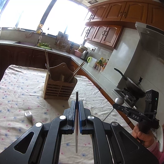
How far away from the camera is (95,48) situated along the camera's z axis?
176.3cm

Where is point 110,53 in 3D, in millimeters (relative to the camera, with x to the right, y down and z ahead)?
(561, -556, 1406)

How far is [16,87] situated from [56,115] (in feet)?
0.89

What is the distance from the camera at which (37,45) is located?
1.20 meters

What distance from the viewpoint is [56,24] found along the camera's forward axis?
1520mm

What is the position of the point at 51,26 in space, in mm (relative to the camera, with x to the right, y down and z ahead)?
(-752, -1425, 1477)

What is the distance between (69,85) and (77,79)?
1.264 ft

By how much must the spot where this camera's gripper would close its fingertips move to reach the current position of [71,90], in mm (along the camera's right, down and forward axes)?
(-46, 8, 279)

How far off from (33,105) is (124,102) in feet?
2.30

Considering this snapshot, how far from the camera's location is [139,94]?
62.5 cm

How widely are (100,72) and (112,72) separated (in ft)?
0.70

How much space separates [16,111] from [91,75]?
2.721 feet

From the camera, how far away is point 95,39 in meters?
1.33

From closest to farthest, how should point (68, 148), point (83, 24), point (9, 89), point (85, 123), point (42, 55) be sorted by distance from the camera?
point (85, 123), point (68, 148), point (9, 89), point (42, 55), point (83, 24)

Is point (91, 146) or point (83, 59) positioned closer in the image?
point (91, 146)

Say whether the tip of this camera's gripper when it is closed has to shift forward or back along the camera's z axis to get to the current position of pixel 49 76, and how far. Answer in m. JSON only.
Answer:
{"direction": "forward", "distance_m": 0.184}

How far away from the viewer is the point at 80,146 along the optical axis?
0.22 m

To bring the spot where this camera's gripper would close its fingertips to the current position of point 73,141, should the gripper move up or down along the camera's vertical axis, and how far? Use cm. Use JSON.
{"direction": "down", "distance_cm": 19.4}

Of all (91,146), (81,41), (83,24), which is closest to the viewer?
(91,146)

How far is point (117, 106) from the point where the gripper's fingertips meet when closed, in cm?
17.7

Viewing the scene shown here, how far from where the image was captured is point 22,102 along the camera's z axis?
0.27 metres

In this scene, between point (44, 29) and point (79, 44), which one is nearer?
point (44, 29)

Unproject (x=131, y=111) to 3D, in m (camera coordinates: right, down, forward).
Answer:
(0.142, 0.083, 0.178)

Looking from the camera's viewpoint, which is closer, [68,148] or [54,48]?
[68,148]

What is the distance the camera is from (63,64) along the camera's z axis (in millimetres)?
383

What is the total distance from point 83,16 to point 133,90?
2.17 m

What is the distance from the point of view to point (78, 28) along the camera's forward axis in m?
1.84
